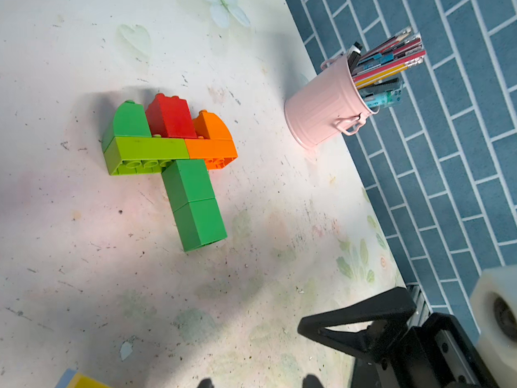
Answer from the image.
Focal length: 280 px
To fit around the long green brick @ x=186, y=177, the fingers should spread 1.7 inches.
